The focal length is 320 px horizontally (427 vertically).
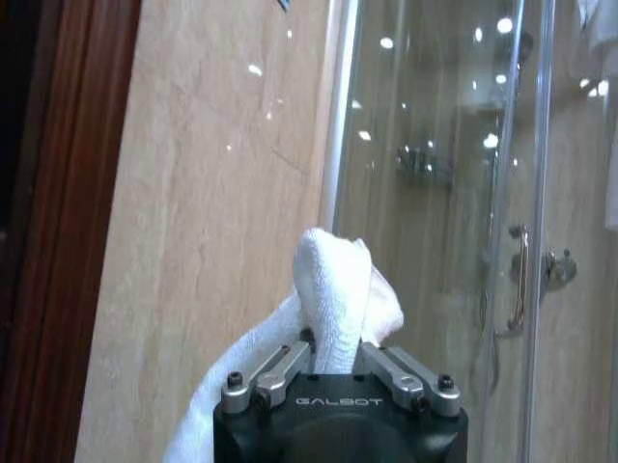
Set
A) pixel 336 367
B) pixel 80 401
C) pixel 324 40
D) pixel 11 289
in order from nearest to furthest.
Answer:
pixel 336 367 < pixel 11 289 < pixel 80 401 < pixel 324 40

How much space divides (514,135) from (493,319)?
284 mm

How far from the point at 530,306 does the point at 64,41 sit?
0.761 m

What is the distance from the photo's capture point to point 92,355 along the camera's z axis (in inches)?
14.14

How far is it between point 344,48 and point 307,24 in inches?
6.40

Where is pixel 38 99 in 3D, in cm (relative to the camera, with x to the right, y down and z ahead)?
(-27.2, -9.8, 30.6)

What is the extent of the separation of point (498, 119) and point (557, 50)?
0.477 feet

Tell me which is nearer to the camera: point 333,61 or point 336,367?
point 336,367

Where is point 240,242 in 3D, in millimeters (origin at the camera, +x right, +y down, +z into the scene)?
(-132, 11, 555)

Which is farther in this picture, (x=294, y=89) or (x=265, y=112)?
(x=294, y=89)

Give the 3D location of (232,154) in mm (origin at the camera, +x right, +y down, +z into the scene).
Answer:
(-138, -98, 521)

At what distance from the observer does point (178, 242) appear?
1.456 feet

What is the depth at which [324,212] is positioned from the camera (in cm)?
79.0

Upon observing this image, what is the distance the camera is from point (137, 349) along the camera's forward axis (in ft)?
1.329

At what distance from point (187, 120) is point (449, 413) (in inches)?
17.18

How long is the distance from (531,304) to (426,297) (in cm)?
19.3

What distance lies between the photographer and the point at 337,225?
800mm

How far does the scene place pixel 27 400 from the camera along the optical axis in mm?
297

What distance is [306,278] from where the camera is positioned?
182 millimetres

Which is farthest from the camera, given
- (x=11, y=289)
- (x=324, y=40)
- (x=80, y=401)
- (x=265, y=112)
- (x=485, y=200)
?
(x=324, y=40)

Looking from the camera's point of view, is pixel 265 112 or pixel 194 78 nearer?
pixel 194 78

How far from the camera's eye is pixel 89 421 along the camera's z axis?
1.188 feet

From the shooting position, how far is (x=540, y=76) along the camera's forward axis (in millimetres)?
642
